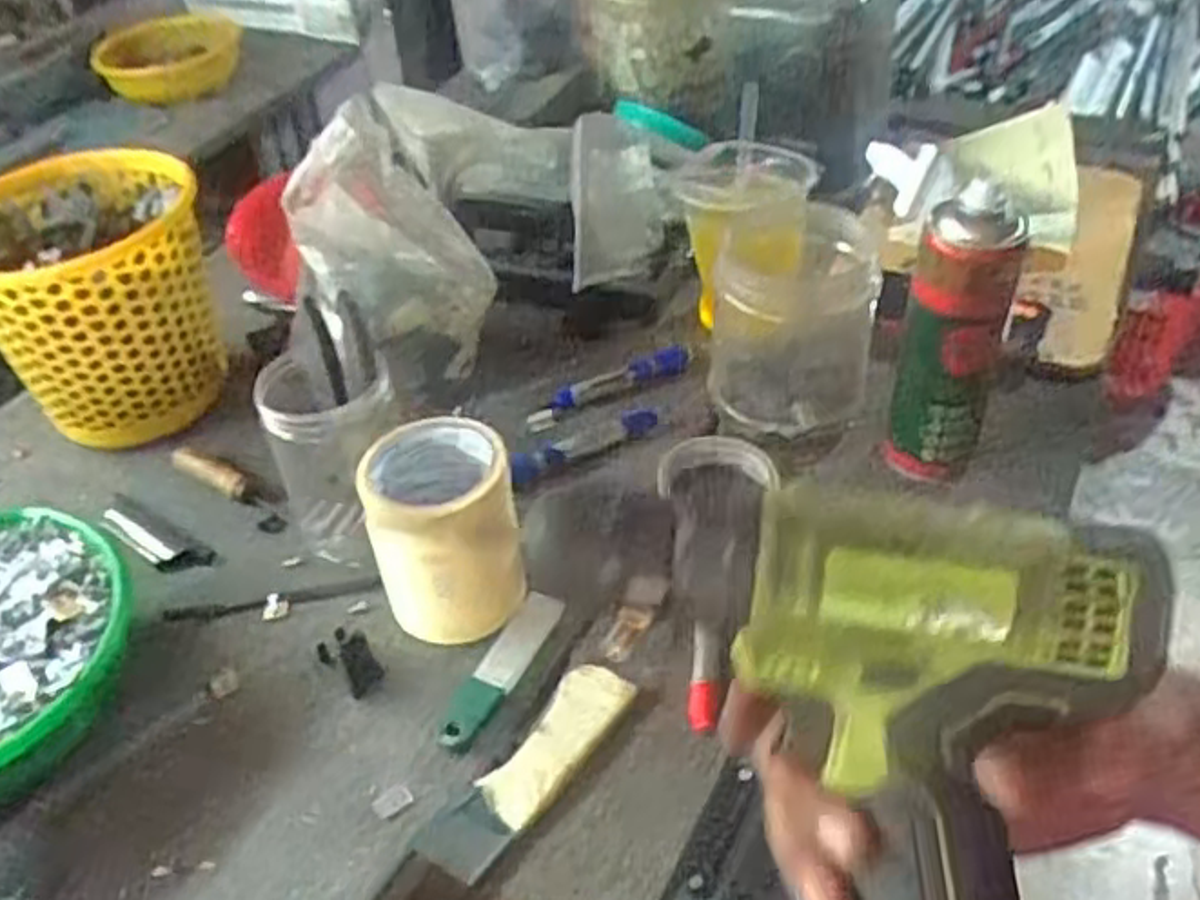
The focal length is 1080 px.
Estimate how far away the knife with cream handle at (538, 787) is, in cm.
62.7
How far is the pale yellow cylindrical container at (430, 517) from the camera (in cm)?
70.4
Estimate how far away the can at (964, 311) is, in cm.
74.3
